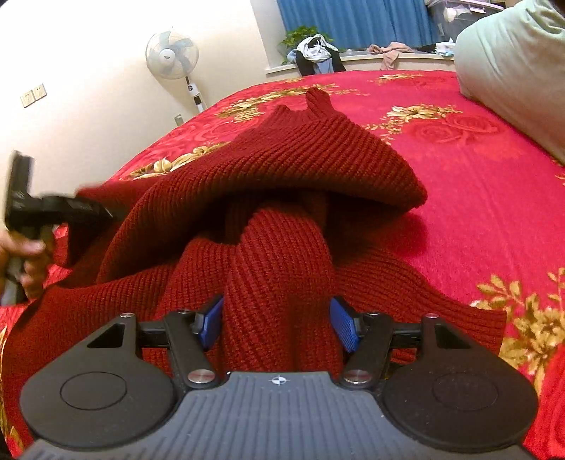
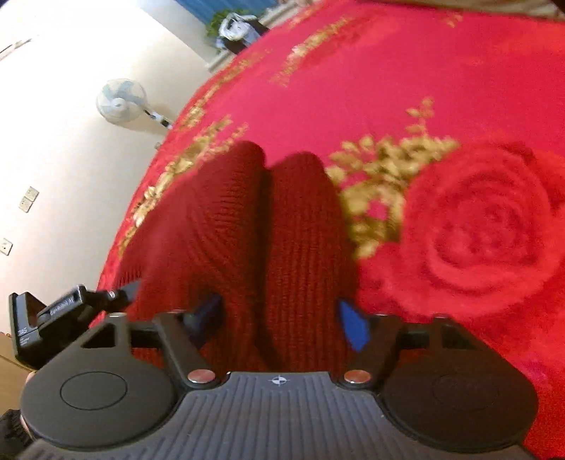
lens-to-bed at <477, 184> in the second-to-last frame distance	0.29 m
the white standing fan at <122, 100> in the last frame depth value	1.61 m
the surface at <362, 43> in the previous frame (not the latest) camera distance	1.81 m
